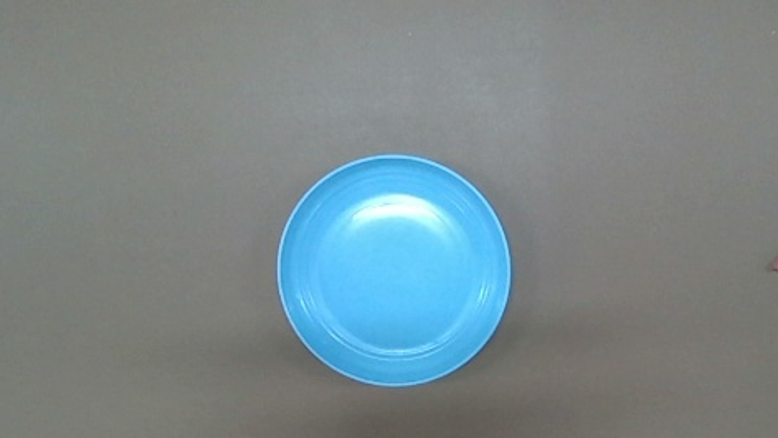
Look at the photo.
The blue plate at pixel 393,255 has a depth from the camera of 56 centimeters.
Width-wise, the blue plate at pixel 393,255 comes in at 20 centimeters.
